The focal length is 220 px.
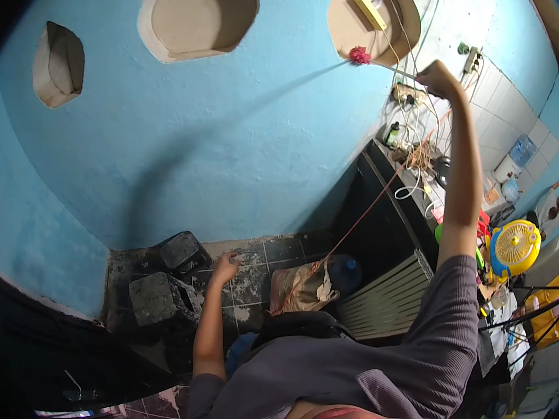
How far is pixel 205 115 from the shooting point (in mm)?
776

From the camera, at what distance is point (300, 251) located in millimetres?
1660

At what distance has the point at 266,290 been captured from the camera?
1469mm

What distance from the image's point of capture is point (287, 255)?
5.374 feet

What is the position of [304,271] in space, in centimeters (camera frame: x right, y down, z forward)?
(14.5, 37.6, 125.6)

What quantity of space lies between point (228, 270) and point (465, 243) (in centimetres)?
53.9

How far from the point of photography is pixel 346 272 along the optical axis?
1.181m

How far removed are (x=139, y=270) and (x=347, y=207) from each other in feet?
5.424

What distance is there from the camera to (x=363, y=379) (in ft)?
0.529

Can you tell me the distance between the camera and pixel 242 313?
135.8 cm

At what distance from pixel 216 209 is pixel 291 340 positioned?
1051mm

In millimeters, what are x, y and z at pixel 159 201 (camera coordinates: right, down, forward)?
(-712, -46, 1129)

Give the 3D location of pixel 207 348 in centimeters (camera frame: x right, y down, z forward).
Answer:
(-16.6, 30.9, 38.8)

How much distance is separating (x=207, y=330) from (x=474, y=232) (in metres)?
0.574

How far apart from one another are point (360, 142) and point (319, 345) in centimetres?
99.2

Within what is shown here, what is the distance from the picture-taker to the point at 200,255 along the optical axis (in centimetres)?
150.1

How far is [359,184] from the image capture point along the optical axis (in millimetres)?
1187

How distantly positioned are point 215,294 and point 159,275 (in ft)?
2.369
